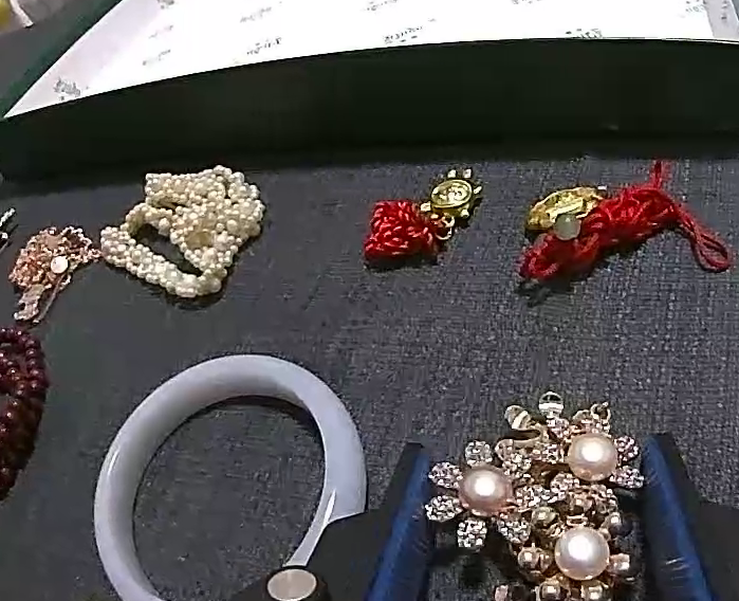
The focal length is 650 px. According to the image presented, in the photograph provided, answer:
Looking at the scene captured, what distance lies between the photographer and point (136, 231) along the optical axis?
0.222 metres

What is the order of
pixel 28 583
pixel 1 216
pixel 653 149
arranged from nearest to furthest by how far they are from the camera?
pixel 28 583 < pixel 653 149 < pixel 1 216

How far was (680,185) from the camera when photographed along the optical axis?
6.54 inches

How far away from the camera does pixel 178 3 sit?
386mm

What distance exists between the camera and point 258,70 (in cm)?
20.2

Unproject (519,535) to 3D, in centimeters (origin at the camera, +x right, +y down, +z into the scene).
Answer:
(2.5, 4.2, 10.8)

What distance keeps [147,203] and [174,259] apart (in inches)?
1.08

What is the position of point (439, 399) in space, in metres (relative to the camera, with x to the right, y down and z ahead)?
(0.015, 0.022, 0.144)

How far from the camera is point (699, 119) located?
172 millimetres

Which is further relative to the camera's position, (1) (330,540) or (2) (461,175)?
(2) (461,175)

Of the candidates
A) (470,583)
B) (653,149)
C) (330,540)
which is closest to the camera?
(330,540)

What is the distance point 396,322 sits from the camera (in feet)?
0.532

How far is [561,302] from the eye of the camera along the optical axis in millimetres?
152

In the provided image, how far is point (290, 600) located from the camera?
75 mm

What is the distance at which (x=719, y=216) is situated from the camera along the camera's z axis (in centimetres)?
15.5

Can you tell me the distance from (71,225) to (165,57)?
0.424 feet

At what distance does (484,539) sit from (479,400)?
0.033m

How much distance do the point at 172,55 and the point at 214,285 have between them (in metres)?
0.196

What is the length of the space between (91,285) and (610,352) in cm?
17.0

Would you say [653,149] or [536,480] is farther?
[653,149]

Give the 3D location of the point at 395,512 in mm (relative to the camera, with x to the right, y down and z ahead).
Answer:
(3, 32, 96)

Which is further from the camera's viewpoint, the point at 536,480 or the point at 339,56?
the point at 339,56

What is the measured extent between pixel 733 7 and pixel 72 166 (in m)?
0.271
